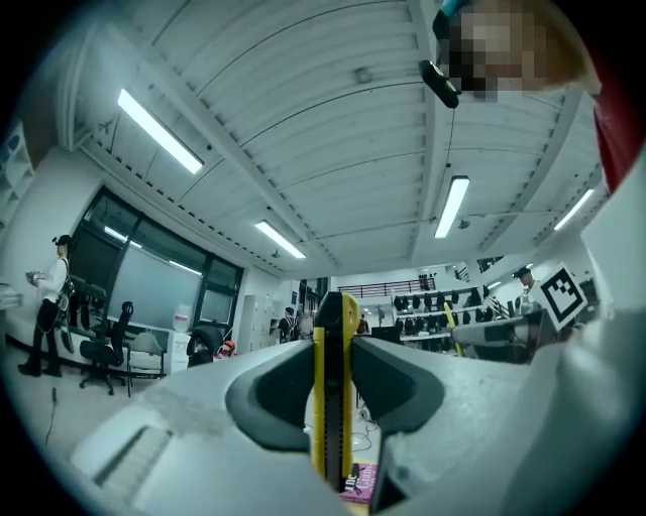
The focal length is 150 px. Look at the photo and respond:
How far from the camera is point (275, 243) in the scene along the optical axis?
3.092 meters

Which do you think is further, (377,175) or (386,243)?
(386,243)

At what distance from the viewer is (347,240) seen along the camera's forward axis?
2933mm

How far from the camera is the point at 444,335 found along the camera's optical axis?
2102 mm

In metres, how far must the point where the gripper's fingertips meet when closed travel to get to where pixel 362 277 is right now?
5.483

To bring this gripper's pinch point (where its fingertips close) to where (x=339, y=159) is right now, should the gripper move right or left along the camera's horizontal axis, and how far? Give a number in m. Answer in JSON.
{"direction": "right", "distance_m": 0.131}

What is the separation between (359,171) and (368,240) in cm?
153.4

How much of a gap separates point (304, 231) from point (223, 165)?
1.506m

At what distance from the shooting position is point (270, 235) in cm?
215.7

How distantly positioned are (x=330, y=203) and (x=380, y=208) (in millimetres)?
729

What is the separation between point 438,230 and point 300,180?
2.016 m

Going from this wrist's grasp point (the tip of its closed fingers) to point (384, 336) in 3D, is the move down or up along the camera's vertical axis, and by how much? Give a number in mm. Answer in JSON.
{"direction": "down", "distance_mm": 1012}

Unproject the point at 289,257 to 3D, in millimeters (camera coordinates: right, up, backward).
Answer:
(-924, 114, -3676)

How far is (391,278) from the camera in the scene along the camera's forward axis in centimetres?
522.3

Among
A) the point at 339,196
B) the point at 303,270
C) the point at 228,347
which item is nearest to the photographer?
the point at 339,196

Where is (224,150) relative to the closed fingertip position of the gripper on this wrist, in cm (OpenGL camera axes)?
(-99.4, 113.4, -100.0)

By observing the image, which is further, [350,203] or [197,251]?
[197,251]

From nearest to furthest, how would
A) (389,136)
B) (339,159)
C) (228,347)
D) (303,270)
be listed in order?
(389,136), (339,159), (228,347), (303,270)

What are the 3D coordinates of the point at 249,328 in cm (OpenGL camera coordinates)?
(-159.7, -137.5, -282.2)

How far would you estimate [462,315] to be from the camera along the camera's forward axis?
6.848ft

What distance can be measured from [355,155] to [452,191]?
1.120 meters

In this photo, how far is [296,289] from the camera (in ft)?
15.798

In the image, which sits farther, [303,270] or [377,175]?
[303,270]

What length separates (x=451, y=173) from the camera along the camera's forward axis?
136.9 cm

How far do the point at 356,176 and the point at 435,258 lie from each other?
108.43 inches

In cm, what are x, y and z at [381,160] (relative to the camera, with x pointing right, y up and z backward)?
(58.9, 110.5, -142.1)

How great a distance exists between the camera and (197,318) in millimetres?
2358
